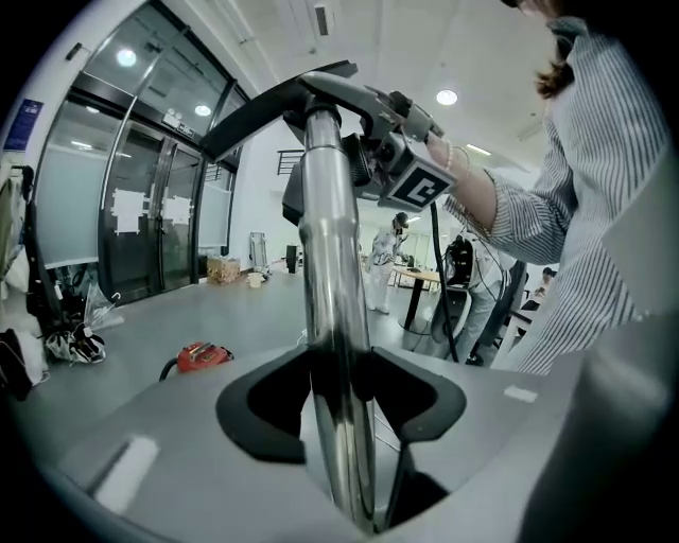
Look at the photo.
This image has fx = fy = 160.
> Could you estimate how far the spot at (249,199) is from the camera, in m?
approx. 3.48 meters
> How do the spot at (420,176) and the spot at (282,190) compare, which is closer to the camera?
the spot at (420,176)
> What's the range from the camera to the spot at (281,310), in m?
approx. 2.16 meters
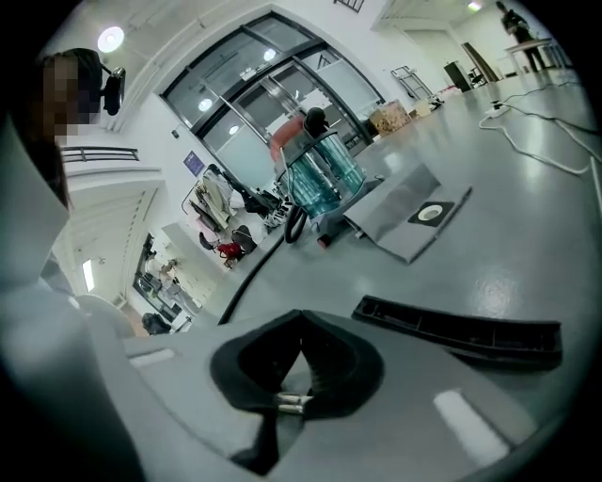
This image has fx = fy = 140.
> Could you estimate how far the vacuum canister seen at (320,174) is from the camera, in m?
approx. 0.45 meters
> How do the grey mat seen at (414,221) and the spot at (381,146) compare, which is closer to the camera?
the grey mat seen at (414,221)
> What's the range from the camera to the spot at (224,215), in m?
approx. 2.09 meters
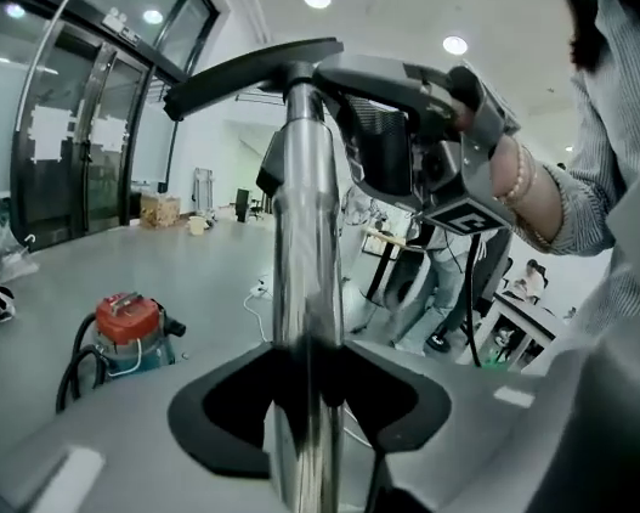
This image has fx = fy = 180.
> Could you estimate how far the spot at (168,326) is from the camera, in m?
approx. 0.53 meters
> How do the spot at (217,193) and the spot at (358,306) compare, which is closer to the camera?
the spot at (358,306)
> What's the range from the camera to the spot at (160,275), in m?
approx. 1.34 meters
